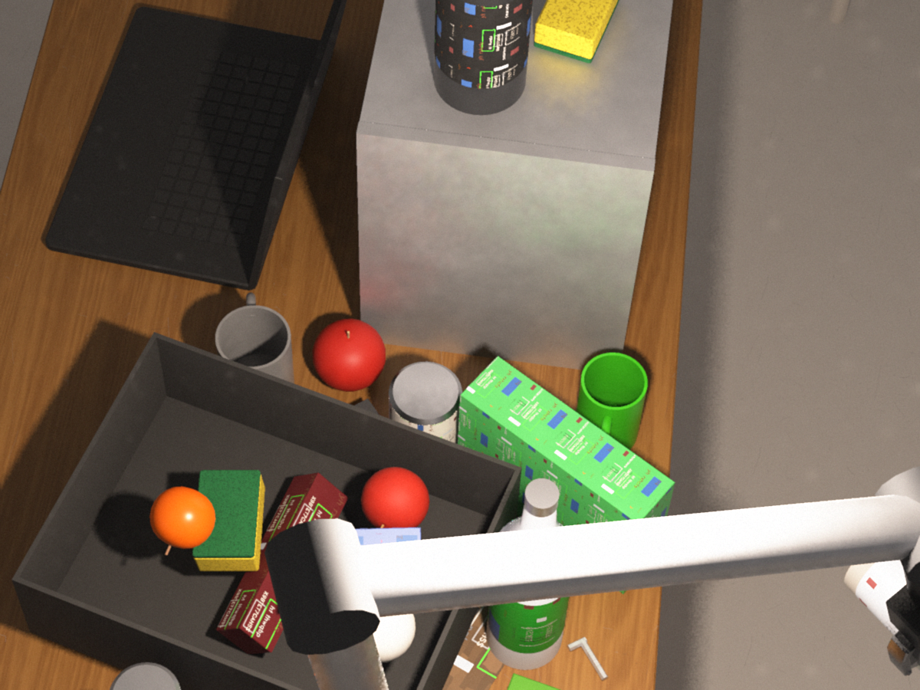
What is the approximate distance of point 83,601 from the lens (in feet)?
7.032

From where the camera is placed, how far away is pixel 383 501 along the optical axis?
208.7 centimetres

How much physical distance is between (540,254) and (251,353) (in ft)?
1.180

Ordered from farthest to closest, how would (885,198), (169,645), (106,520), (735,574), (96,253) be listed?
(885,198), (96,253), (106,520), (169,645), (735,574)

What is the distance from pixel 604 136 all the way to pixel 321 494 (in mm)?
465

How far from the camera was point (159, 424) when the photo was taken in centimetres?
225.2

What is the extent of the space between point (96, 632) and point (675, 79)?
960 millimetres

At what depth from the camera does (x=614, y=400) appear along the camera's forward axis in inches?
89.48

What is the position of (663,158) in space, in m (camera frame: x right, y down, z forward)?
(0.233, -0.214, 2.457)

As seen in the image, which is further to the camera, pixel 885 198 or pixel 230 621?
pixel 885 198

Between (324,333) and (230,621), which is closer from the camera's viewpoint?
(230,621)

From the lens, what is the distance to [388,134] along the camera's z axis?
2006 mm

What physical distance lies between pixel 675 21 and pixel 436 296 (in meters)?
0.557

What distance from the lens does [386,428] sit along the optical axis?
7.006 ft

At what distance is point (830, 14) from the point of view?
12.107ft

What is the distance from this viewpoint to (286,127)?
245.1 centimetres

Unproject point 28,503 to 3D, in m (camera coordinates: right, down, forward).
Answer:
(-0.442, 0.162, 2.203)
